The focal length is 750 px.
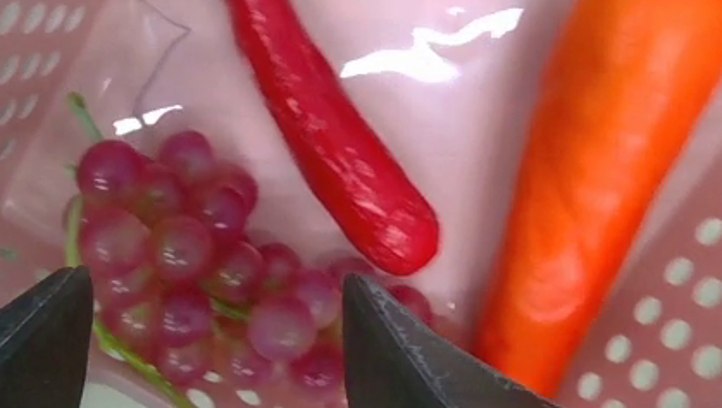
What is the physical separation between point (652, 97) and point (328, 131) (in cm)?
8.5

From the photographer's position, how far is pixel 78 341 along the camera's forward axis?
13.0 centimetres

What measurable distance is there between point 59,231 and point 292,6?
0.109m

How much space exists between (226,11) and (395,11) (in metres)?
0.052

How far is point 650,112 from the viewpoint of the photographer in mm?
206

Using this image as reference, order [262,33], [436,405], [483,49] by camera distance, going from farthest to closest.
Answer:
[483,49]
[262,33]
[436,405]

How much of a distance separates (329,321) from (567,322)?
0.230 feet

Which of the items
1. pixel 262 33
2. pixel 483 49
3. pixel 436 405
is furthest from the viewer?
pixel 483 49

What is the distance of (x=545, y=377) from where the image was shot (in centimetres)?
23.8

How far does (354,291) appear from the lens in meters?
0.133

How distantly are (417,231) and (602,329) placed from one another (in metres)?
0.077

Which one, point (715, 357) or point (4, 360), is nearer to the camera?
point (4, 360)

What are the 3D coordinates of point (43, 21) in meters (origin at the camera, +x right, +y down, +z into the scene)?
(-0.081, -0.047, 0.179)

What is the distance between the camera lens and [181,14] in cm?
22.6

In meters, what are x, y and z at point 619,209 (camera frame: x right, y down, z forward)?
(0.069, 0.001, 0.216)

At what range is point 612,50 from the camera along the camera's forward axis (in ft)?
0.663

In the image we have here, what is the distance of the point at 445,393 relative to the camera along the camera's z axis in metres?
0.088

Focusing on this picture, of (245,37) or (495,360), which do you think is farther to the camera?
(495,360)

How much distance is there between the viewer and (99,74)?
228 millimetres

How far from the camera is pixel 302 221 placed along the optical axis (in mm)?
248

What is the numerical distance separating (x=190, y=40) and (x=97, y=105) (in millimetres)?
37

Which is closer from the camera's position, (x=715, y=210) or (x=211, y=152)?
(x=211, y=152)

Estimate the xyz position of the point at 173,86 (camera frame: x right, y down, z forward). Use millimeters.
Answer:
(-61, -38, 232)
